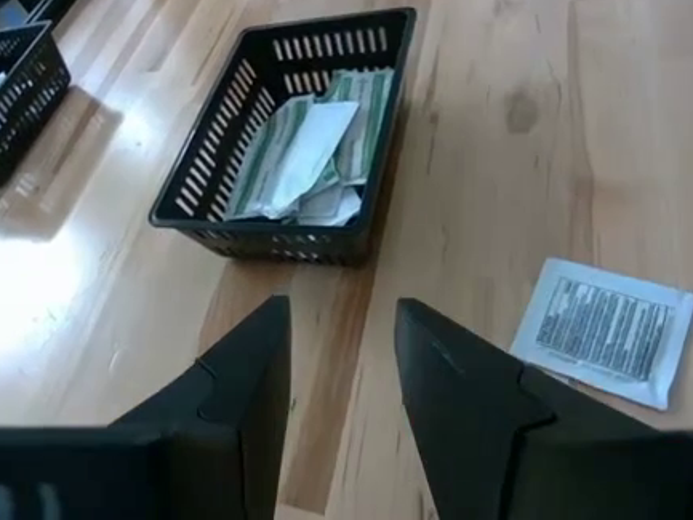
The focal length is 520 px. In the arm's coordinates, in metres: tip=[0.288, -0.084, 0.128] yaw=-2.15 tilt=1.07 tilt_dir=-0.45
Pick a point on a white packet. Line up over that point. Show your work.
White packet: pixel (604, 330)
Going straight down, the gripper lands at: (406, 484)
Error right in the image ≈ 0.086 m
Error up in the image ≈ 0.049 m
Image right, in the arm's axes = (cos(yaw), sin(yaw)) = (cos(-2.15), sin(-2.15)) = (-0.547, -0.837)
Image up, in the arm's axes = (-sin(yaw), cos(yaw)) = (0.837, -0.547)
Move = error right × image right + error up × image up = 0.086 × (-0.547, -0.837) + 0.049 × (0.837, -0.547) = (-0.006, -0.099) m
Goal = tip + move = (0.288, -0.084) + (-0.006, -0.099) = (0.282, -0.183) m
Length of the move = √((-0.006)² + (-0.099)²) = 0.099 m
Lined up before moving (within 0.02 m)? 0.099 ≥ 0.02, so no
